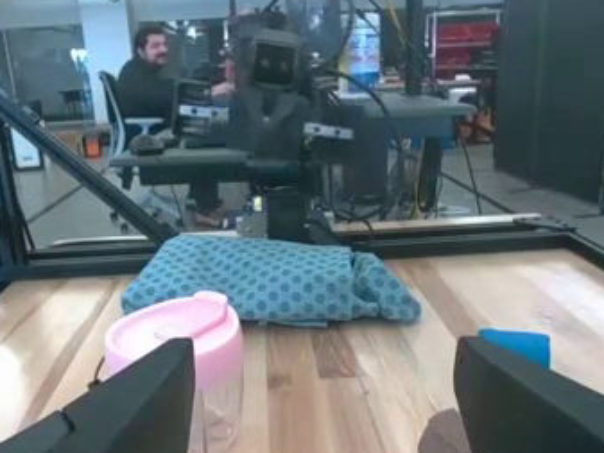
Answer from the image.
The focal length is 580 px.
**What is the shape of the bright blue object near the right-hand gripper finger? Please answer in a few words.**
A rectangular block

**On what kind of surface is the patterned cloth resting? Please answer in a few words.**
A wooden tabletop

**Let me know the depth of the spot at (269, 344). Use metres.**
about 0.540m

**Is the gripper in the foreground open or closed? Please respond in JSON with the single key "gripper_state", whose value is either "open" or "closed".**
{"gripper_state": "open"}

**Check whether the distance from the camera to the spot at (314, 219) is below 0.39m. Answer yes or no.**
no

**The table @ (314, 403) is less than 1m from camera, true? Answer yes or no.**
yes

